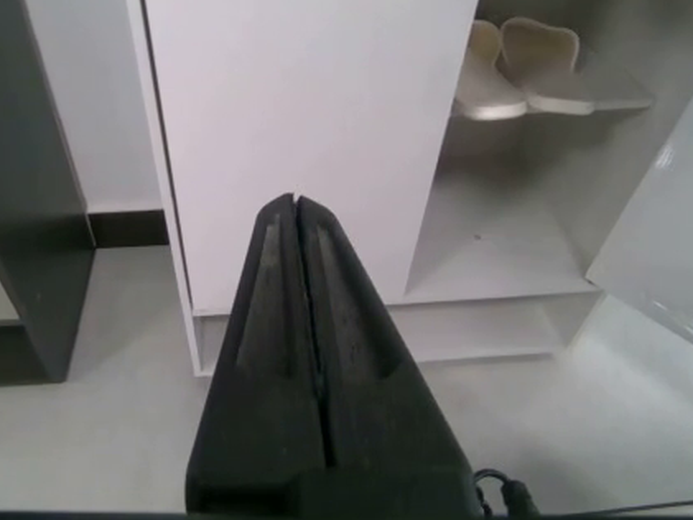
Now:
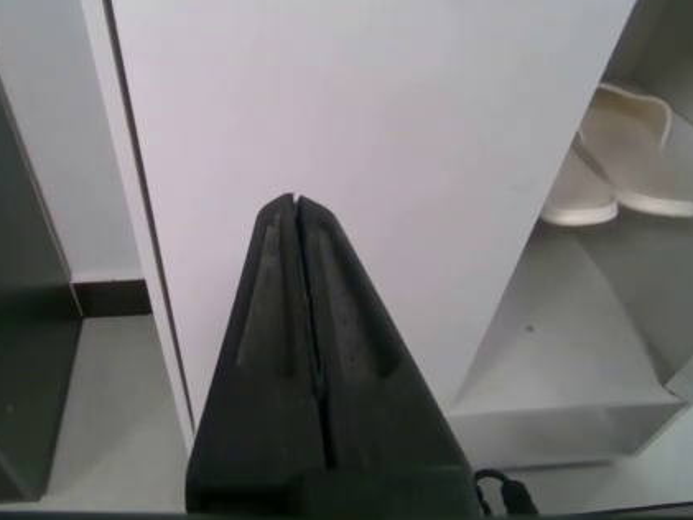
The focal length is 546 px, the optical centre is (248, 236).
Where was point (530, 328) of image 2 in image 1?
[478, 236]
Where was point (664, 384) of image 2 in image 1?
[583, 274]
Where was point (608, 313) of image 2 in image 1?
[544, 225]
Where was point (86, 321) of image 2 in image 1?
[98, 251]
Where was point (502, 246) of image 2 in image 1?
[429, 127]
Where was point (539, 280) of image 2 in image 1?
[487, 201]
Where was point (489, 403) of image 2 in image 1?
[439, 292]
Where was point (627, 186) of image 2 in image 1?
[536, 93]
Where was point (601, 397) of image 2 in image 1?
[533, 287]
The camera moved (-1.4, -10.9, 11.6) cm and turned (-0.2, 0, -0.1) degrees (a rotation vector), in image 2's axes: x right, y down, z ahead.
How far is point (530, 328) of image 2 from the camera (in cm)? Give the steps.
In image 1: (478, 236)
Lens distortion: small
Corrected for the turn = (478, 236) rotated by (0.2, 0, 0.1) degrees = (478, 234)
Shift in y = 234 − 328 = -94 px
Pixels from centre = 234 − 236 = -2 px
Depth = (focal length × move down − pixels from centre × move ahead) ÷ shift = (546 × (-10.9) − (-2) × 11.6) ÷ (-94) = (-5951.4 − (-23.2)) ÷ (-94) = -5928.2 ÷ (-94) = 63.1 cm
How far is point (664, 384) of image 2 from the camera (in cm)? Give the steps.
In image 1: (583, 274)
Lens distortion: small
Corrected for the turn = (583, 274) rotated by (0.2, 0, 0.1) degrees = (583, 273)
Shift in y = 273 − 384 = -111 px
Pixels from centre = 273 − 236 = 37 px
Depth = (focal length × move down − pixels from centre × move ahead) ÷ shift = (546 × (-10.9) − 37 × 11.6) ÷ (-111) = (-5951.4 − 429.2) ÷ (-111) = -6380.6 ÷ (-111) = 57.5 cm
